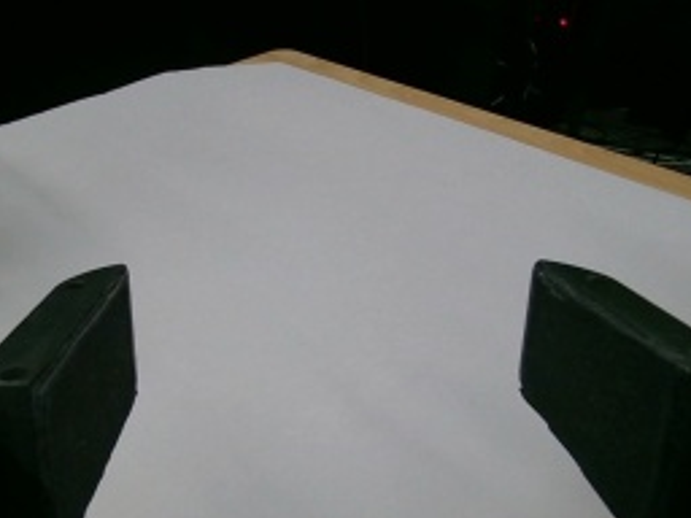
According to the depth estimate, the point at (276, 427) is 26.3 centimeters from the camera.
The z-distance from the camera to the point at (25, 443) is 6.1 centimeters.
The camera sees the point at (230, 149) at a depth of 48.1 centimeters.
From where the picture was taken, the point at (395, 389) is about 28.4 centimeters away.
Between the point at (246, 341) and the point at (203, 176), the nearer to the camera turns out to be the point at (246, 341).
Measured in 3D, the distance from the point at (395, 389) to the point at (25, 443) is 23.4 centimeters.
